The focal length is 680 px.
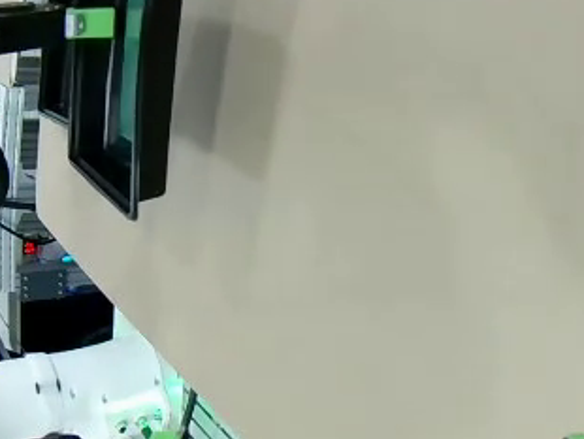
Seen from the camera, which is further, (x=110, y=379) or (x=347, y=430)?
(x=110, y=379)

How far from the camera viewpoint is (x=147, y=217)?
23.61 inches

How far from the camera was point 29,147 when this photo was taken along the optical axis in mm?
1922

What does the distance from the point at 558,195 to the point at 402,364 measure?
5.12 inches

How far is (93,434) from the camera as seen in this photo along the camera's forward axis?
858mm

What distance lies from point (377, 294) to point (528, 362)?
10.1 cm

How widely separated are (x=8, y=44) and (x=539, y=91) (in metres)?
0.349

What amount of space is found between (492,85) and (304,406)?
0.236 m

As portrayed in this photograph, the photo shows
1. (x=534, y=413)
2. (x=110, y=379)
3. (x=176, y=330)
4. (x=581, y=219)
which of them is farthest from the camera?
(x=110, y=379)

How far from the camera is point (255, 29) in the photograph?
1.478 feet

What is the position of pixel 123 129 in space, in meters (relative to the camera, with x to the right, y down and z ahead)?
(-0.126, -0.068, 0.492)

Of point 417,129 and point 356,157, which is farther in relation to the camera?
point 356,157

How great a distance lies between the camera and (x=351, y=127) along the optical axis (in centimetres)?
37.5

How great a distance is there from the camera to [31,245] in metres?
2.007

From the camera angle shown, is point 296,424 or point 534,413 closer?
point 534,413

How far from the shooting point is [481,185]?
0.302 meters

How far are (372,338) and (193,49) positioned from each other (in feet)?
0.923

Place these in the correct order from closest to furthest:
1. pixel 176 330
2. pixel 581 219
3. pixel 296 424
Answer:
pixel 581 219
pixel 296 424
pixel 176 330

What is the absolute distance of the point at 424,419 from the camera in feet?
1.102

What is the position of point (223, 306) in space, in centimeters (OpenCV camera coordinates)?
(-5.2, 6.4, 49.7)

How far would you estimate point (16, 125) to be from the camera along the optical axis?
68.21 inches

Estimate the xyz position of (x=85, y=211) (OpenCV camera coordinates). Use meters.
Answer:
(-0.233, -0.010, 0.739)

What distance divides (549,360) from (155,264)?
39.3 cm
